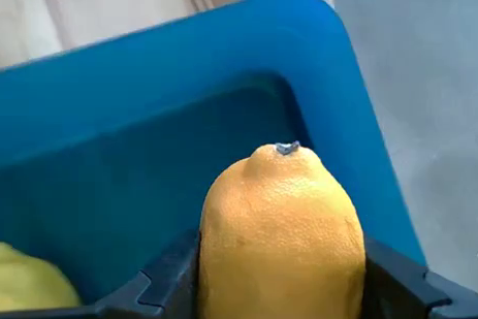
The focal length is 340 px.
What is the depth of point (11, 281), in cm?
12.3
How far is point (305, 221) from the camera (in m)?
0.08
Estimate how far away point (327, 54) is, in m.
0.12
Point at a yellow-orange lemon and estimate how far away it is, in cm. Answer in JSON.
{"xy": [281, 257], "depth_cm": 7.5}
